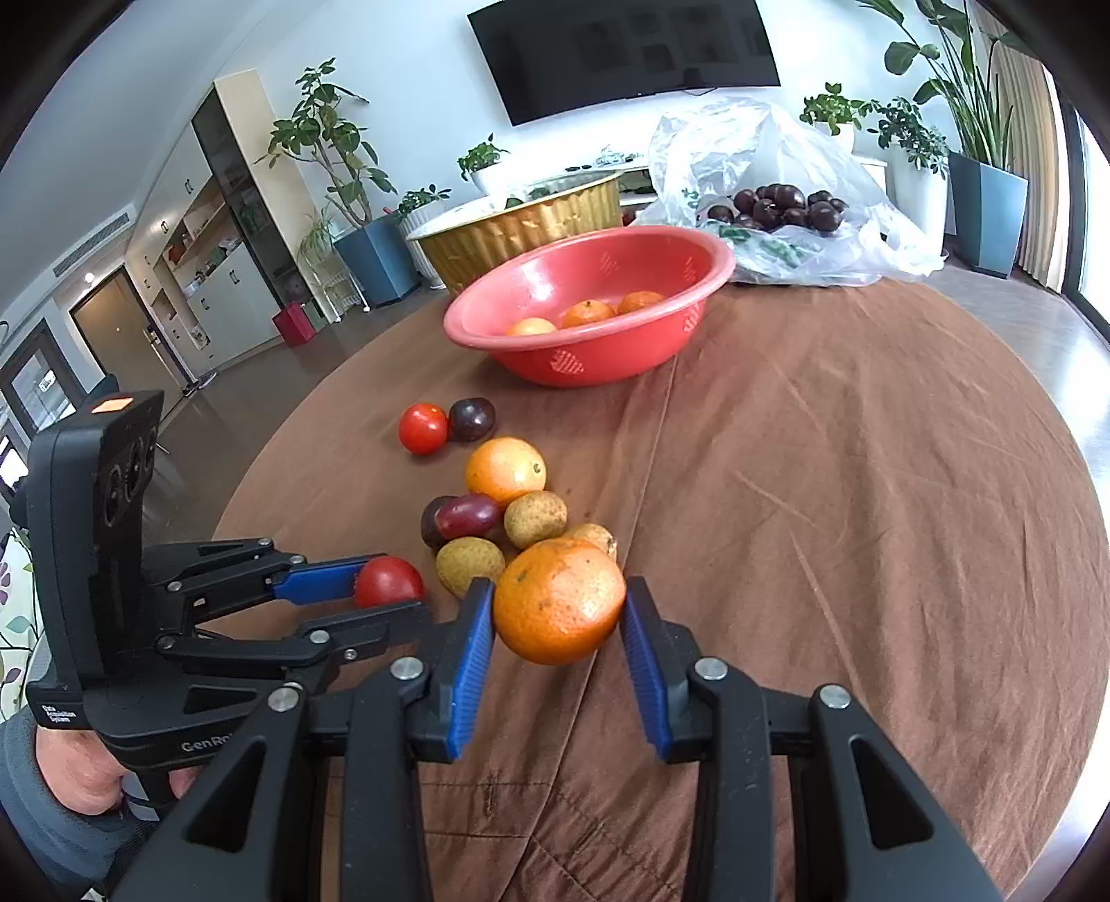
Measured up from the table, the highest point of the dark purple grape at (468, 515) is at 30mm.
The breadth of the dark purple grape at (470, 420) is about 29mm.
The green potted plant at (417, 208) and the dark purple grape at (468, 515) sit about 2341mm from each other.
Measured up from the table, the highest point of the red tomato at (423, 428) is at 28mm.
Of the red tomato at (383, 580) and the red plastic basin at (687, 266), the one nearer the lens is the red tomato.
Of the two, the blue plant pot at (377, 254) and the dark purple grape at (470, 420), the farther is the blue plant pot.
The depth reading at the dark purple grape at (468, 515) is 175mm.
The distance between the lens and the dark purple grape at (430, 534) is 188mm.
